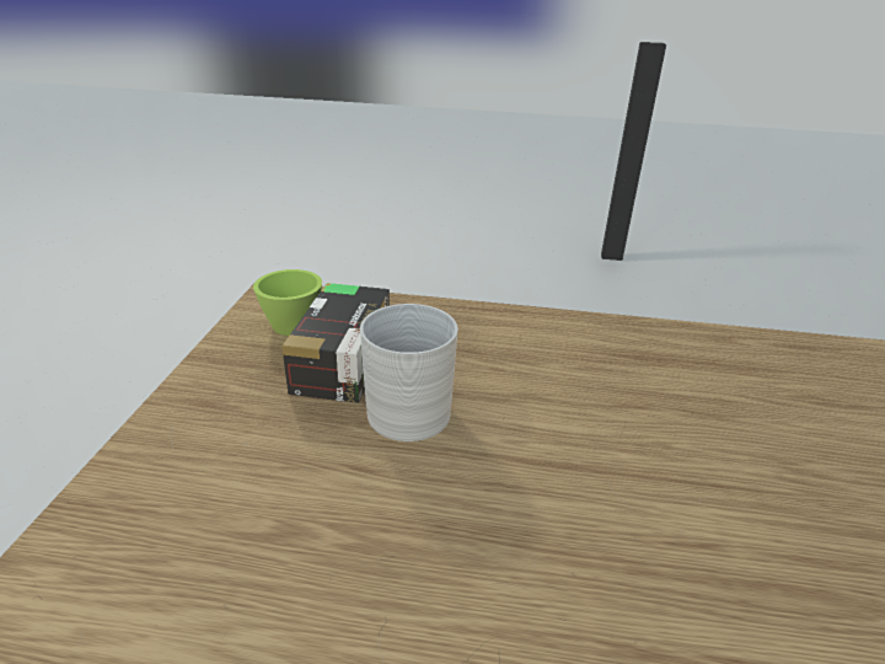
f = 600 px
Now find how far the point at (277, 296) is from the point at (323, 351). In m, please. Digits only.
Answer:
0.157
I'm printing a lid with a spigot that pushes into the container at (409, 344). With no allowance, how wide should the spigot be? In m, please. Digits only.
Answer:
0.070
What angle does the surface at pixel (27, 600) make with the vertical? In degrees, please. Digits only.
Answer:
90
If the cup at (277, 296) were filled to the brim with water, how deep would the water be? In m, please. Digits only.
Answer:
0.041
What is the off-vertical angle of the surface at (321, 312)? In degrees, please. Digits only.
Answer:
90
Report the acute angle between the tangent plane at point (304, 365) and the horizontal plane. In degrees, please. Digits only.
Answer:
90
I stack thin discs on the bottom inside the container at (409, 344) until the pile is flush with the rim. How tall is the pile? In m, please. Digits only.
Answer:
0.081
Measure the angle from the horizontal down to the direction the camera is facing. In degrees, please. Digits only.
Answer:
31
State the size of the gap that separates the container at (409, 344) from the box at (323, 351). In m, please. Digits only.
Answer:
0.008
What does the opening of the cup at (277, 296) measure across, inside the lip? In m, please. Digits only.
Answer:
0.057
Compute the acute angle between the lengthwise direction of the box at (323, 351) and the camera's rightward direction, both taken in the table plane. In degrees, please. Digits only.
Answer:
81
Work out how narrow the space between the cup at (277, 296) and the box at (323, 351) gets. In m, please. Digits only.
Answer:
0.005
